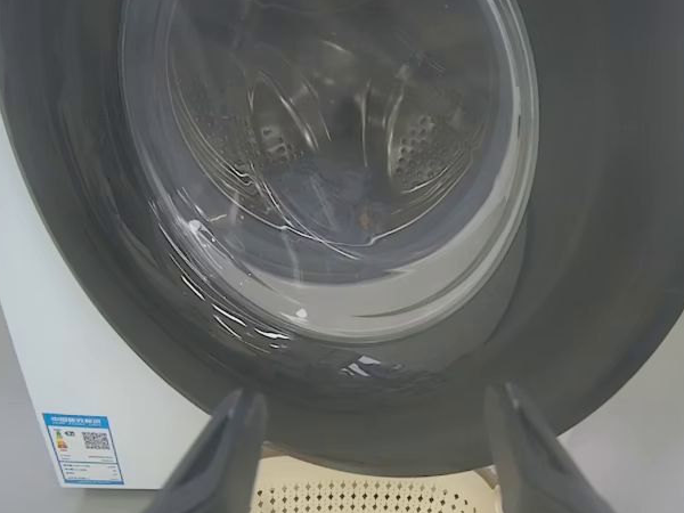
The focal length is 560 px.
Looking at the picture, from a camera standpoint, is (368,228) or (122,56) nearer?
(122,56)

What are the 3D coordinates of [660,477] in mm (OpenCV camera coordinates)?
(422, 293, 681)

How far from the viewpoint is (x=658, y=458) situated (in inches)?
28.04

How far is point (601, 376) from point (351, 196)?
10.71 inches

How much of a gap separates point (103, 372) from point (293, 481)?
0.212 metres

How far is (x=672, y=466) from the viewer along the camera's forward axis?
0.697m

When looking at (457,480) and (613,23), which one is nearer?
(613,23)

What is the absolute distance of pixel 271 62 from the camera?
0.453m

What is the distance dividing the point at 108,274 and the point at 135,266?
0.021m

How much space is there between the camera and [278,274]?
49.0 centimetres

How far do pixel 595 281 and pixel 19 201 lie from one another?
16.83 inches

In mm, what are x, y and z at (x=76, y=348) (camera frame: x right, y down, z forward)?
(-244, 86, 528)

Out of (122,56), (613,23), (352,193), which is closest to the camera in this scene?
(613,23)

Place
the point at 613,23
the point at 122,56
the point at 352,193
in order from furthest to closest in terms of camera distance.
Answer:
the point at 352,193 → the point at 122,56 → the point at 613,23

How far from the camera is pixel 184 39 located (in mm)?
431

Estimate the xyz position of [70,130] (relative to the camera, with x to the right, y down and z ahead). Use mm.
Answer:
(-190, -87, 413)

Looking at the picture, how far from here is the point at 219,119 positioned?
468 millimetres

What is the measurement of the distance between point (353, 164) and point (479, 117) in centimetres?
11.2

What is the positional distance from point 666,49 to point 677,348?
0.916 m

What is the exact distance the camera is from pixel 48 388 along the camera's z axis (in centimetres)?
55.2

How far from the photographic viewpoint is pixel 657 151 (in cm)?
24.2

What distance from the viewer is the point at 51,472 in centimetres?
66.6

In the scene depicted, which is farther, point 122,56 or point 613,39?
point 122,56
